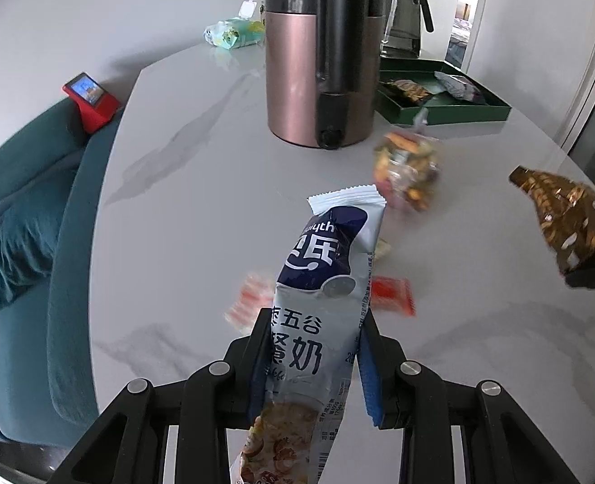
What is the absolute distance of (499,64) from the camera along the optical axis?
3.307ft

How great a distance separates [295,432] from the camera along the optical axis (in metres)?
0.078

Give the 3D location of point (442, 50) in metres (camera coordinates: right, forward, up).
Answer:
(1.457, 2.072, 1.988)

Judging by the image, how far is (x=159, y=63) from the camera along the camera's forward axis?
0.585 m

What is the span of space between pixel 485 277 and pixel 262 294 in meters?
0.196

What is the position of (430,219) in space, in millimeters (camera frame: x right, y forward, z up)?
(129, 246, 22)

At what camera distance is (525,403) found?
13.7 centimetres

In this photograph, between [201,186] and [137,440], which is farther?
[201,186]

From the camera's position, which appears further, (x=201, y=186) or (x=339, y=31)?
(x=201, y=186)

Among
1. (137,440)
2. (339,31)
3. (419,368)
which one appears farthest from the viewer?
(339,31)

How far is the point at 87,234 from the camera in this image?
0.386 m

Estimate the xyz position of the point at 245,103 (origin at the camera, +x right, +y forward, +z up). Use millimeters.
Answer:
(-81, 378, 208)

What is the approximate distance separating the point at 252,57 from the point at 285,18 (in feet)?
1.302

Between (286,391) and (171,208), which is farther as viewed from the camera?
(171,208)

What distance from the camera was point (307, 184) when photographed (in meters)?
0.272

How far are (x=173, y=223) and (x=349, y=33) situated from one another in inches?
8.78

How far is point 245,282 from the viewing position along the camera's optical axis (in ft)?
0.696

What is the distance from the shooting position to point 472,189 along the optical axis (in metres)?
0.272

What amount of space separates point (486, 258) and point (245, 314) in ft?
0.727

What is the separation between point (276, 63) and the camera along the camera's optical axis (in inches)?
9.60

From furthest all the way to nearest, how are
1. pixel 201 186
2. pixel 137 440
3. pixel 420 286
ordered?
pixel 201 186 > pixel 420 286 > pixel 137 440

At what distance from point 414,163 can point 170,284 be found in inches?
8.76

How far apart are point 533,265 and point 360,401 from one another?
22.8 centimetres
